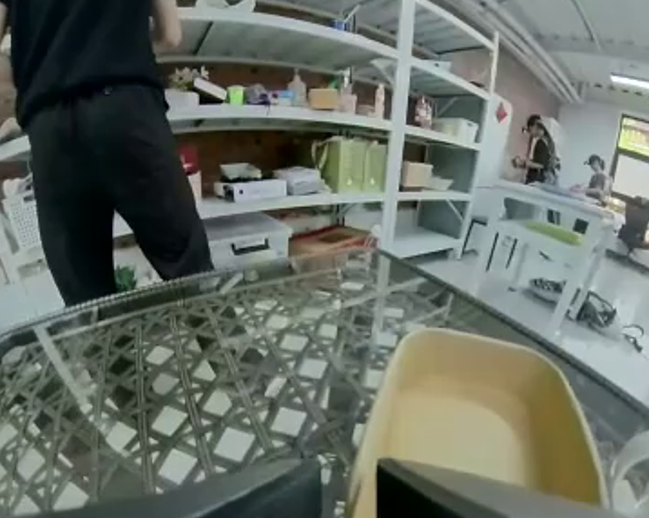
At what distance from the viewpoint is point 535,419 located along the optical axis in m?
0.12

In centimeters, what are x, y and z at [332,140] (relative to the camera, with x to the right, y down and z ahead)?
(3.9, -66.4, 152.7)

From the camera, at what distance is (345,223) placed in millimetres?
2368

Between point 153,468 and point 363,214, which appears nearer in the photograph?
point 153,468

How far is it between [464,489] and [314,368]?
18.8cm

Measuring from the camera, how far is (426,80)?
1.84m

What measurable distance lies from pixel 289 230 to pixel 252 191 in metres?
0.25

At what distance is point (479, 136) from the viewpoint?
2.10 metres

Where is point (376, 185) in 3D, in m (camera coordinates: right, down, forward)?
(0.315, -0.464, 1.714)

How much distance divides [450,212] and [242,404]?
8.776 feet

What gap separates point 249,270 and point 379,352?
23.7cm

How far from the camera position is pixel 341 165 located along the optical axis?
151.2 centimetres

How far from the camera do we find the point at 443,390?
0.15m

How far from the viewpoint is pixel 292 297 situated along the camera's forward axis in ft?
1.14

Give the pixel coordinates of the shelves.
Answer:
(303, 102)

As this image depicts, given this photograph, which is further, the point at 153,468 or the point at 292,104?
the point at 292,104

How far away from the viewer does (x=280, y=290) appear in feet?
1.20

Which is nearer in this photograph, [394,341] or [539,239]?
[394,341]
